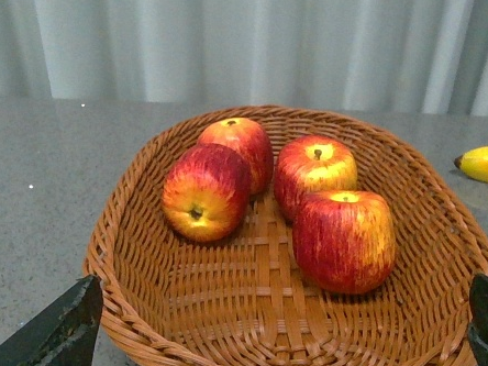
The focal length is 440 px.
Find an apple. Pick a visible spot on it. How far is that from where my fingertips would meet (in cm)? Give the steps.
Where the fingertips would meet: at (277, 282), depth: about 10.2 cm
Apple: at (343, 235), depth: about 26.1 cm
Ahead = object depth - fingertip depth = 26.1 - 10.2 = 15.9 cm
Right of the fingertips: about 5.3 cm
Down from the fingertips: about 0.6 cm
Total distance = sqrt(ahead^2 + right^2 + down^2) = sqrt(15.9^2 + 5.3^2 + 0.6^2) = 16.8 cm
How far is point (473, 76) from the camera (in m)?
0.64
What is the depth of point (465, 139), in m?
0.57
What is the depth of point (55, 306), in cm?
8.5
